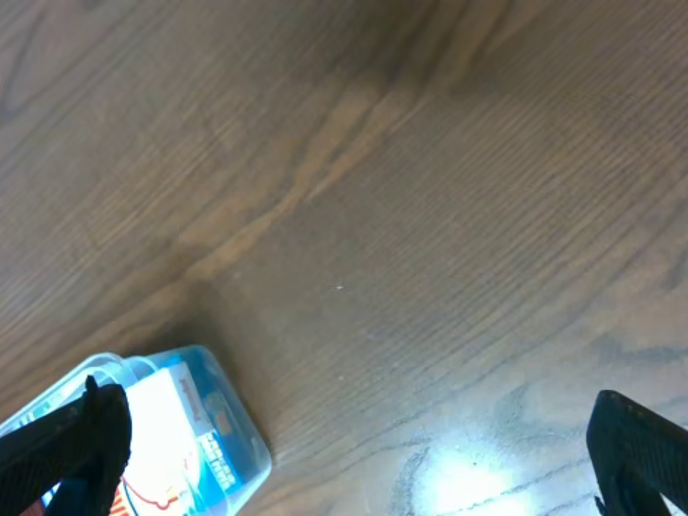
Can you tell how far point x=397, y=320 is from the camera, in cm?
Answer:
31.0
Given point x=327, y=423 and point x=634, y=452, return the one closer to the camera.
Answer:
point x=634, y=452
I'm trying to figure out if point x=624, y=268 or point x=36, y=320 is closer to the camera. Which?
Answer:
point x=624, y=268
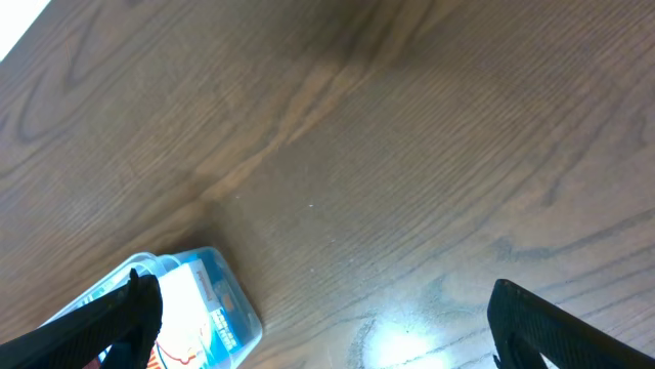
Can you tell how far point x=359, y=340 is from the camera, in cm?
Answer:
31.1
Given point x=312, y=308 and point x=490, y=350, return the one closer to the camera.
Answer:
point x=490, y=350
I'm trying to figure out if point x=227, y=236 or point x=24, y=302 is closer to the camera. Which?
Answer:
point x=227, y=236
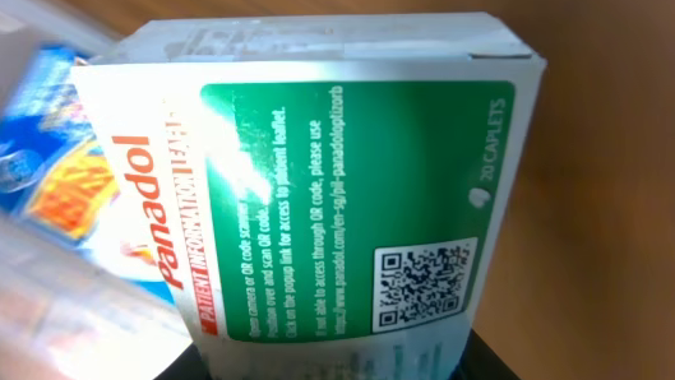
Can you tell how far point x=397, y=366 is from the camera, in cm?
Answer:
6.2
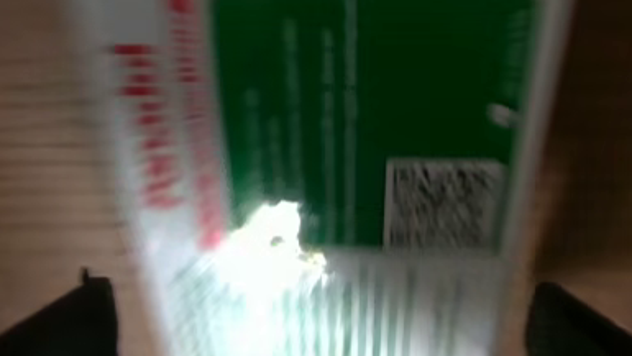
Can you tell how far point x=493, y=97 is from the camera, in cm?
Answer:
5.2
